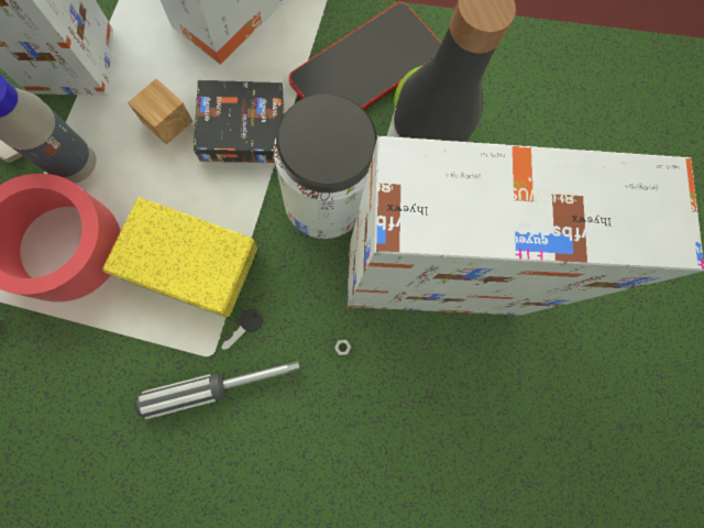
The depth of the cube near x=161, y=111 is 16.8 inches.
The depth of the bottle near x=453, y=76 is 11.0 inches.
The depth of the jar near x=323, y=163 is 12.8 inches.
The depth of the spot at pixel x=37, y=453 is 15.6 inches.
The depth of the spot at pixel x=275, y=226 is 17.7 inches.
The depth of the spot at pixel x=113, y=129 is 18.0 inches.
